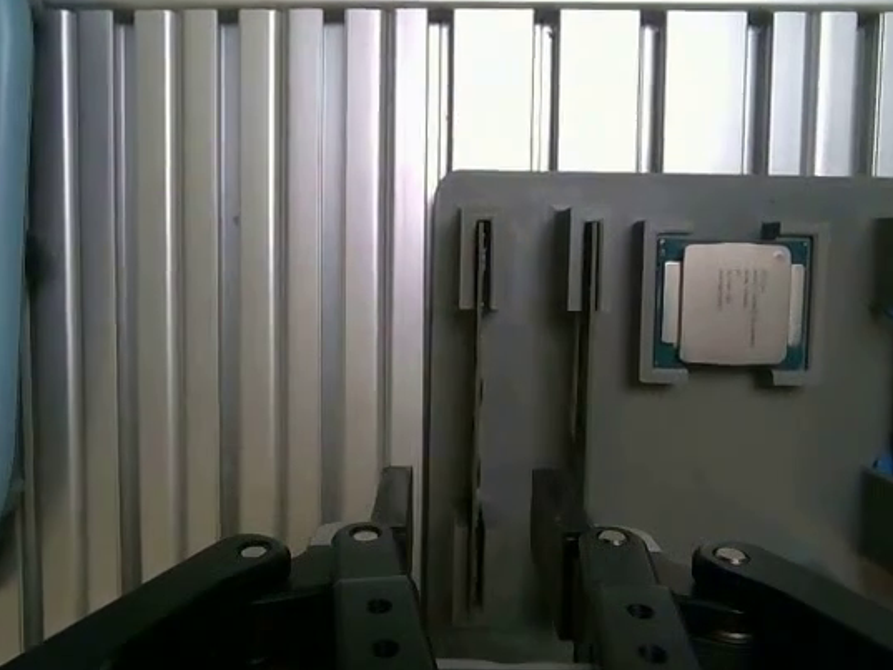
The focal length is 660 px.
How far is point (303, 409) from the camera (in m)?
0.25
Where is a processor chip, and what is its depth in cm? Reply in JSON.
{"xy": [735, 323], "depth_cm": 22.5}
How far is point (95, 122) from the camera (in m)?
0.25
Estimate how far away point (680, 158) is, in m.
0.24
